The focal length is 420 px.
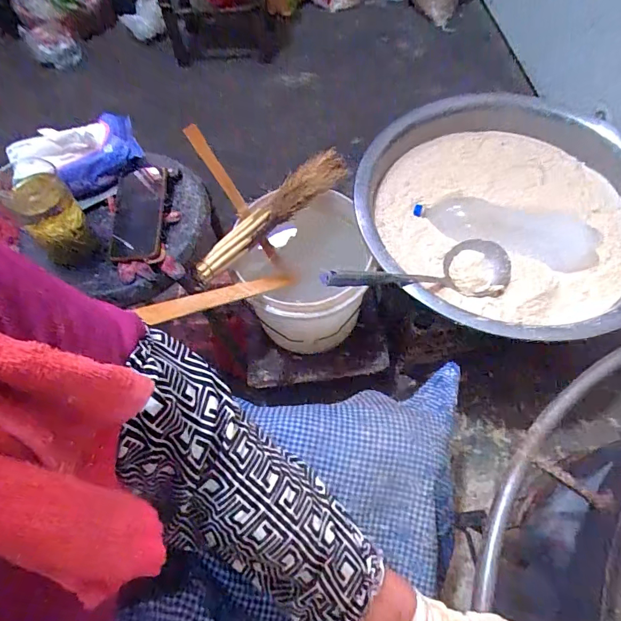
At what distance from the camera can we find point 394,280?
25.61 inches

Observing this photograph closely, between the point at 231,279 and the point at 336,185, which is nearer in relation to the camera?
the point at 231,279

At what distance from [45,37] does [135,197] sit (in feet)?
4.417

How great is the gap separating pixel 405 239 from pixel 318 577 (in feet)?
1.986

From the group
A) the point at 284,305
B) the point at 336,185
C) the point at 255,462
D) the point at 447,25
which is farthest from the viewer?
the point at 447,25

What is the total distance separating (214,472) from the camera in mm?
314

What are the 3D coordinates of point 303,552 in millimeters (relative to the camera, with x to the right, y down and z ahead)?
(-6, 187, 327)

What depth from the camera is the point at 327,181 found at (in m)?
0.784

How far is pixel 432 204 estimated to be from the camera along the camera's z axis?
0.812m

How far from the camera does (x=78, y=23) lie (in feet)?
5.722

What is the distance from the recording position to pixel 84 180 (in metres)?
0.669

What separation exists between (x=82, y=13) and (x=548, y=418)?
217.0 centimetres

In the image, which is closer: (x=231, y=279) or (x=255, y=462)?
(x=255, y=462)

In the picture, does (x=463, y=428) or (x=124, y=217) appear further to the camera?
(x=463, y=428)

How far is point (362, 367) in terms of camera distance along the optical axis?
2.864 ft

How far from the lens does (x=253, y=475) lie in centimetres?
32.5

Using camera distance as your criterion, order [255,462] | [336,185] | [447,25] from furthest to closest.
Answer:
[447,25] > [336,185] > [255,462]

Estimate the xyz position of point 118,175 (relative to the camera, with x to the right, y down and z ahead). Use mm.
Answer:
(-308, -216, 677)

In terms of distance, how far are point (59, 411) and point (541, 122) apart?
1.016 metres

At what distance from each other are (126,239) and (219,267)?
0.160 m

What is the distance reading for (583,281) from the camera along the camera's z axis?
747 millimetres

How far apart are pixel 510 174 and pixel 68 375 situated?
864mm

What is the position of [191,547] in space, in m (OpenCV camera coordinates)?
(-0.097, 0.193, 0.345)
